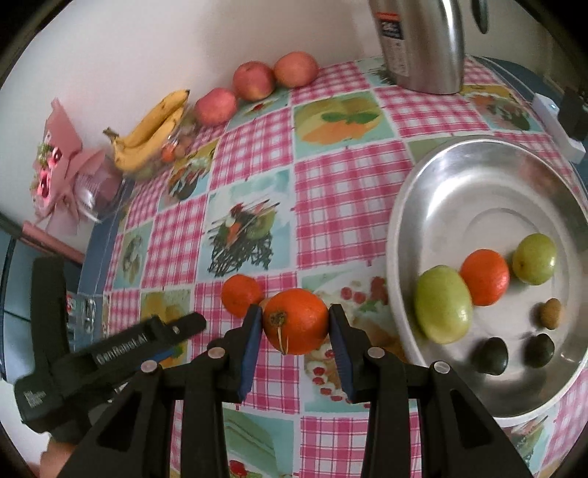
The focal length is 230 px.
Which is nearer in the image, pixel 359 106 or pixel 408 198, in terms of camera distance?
pixel 408 198

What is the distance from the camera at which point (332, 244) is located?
0.19 meters

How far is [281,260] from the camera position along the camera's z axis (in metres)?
0.20

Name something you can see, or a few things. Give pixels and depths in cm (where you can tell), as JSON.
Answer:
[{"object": "pink bouquet", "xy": [59, 161]}, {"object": "round metal tray", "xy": [434, 183], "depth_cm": 15.3}, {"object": "steel kettle", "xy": [422, 40]}, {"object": "green fruit", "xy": [443, 309], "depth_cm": 10.9}, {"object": "small brown fruit", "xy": [550, 313]}]

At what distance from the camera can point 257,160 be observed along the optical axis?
26.4cm

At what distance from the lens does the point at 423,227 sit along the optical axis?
0.16 meters

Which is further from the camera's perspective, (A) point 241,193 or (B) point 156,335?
(A) point 241,193

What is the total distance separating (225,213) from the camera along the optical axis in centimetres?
25.5

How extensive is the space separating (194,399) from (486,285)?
16.4 cm

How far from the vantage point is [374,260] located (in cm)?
17.2

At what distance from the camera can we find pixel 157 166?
377mm

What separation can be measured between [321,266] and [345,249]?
0.03 metres

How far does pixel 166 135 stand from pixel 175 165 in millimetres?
65

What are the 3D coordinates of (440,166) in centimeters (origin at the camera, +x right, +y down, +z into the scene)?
(12.3, -7.2, 14.8)

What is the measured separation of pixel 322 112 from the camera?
0.25 m

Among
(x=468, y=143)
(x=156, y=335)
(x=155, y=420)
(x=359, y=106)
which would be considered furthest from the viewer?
(x=359, y=106)

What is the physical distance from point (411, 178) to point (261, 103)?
0.31 metres

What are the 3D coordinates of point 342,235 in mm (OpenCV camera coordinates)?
(42, -15, 189)
